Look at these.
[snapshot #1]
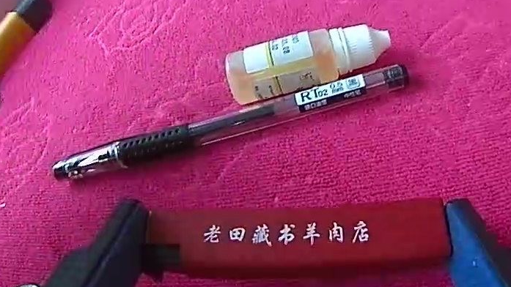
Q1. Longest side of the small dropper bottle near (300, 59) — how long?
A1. Around 6.2 cm, longest side.

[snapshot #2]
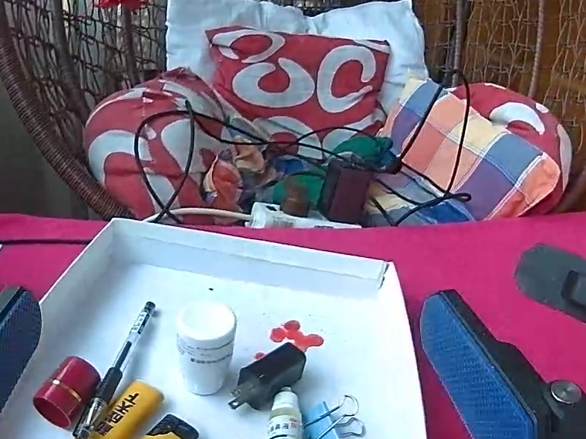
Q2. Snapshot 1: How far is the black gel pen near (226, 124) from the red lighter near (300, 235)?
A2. My estimate is 6.5 cm.

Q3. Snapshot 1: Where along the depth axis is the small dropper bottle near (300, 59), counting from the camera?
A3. The camera is 16.0 cm from the small dropper bottle near (300, 59).

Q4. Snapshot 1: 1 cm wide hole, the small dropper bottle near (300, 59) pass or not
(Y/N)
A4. N.

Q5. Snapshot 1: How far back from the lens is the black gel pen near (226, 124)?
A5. Around 16.2 cm.

